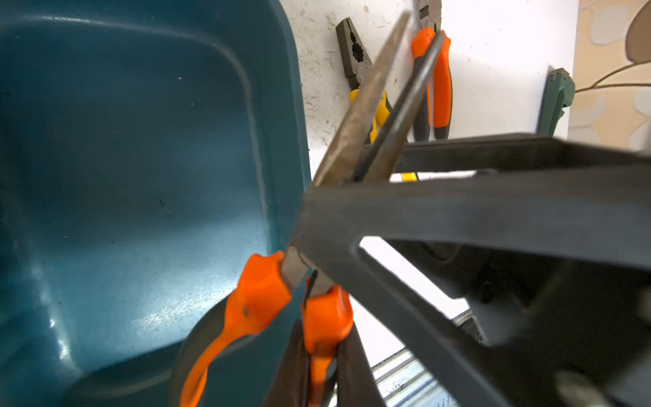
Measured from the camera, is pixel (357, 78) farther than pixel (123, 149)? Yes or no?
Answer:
yes
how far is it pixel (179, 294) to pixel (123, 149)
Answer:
approx. 97 mm
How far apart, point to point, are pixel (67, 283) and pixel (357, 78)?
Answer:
approx. 242 mm
